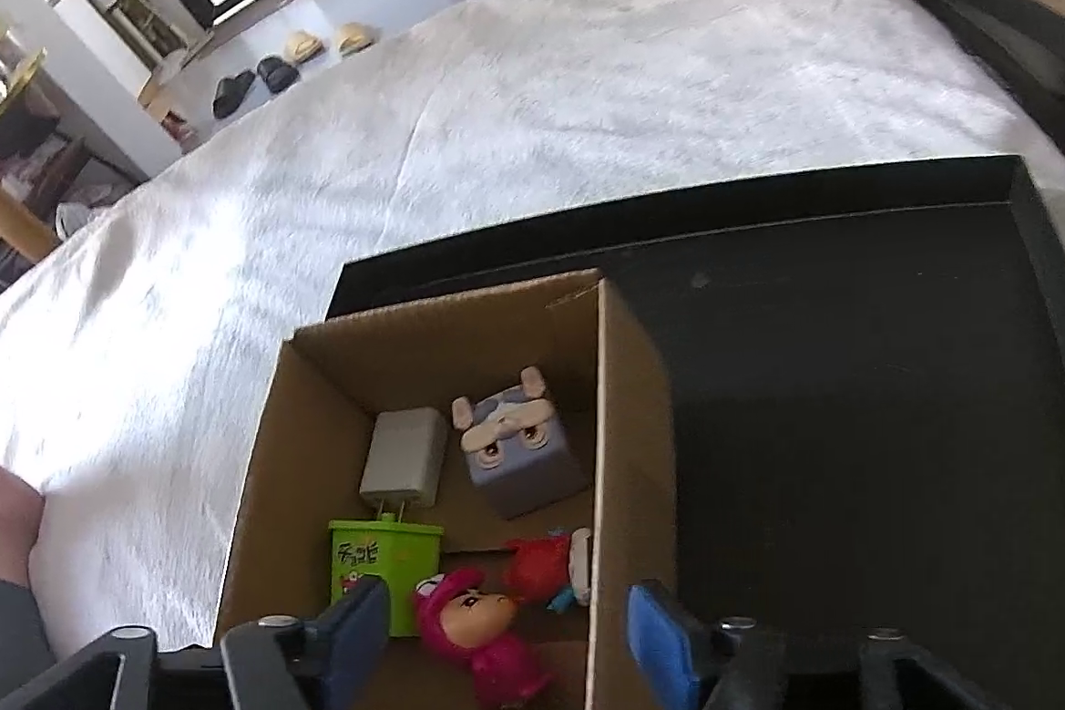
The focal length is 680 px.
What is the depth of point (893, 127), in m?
0.320
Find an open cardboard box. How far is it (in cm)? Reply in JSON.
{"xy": [635, 466], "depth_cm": 22.0}
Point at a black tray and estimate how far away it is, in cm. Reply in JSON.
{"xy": [899, 420], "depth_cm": 25.4}
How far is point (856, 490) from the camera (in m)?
0.251
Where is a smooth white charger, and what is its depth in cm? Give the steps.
Location: (403, 457)
Opposite edges: (368, 449), (442, 465)
Size in pixels = √((442 - 368)² + (465 - 449)²) = 76 px
Actual size ≈ 3.8 cm
Distance = focal length × actual size / size in pixels = 680 × 3.8 / 76 = 34.0 cm
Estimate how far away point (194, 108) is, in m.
2.064
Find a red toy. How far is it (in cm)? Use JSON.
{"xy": [544, 566], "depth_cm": 26.2}
